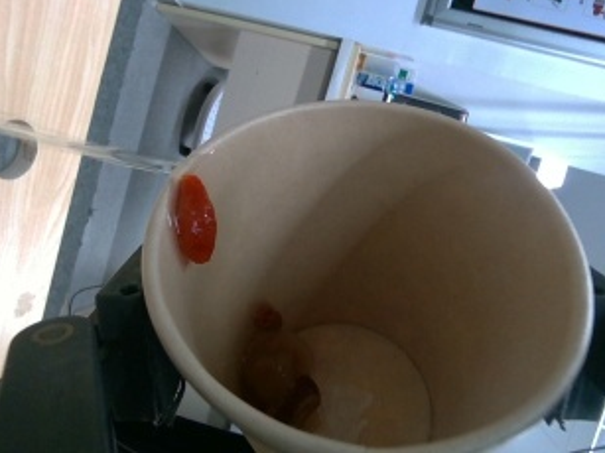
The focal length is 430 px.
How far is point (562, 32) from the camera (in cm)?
134.8
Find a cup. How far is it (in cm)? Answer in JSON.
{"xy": [397, 233], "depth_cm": 11.9}
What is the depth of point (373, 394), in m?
0.129
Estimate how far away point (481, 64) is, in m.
1.383
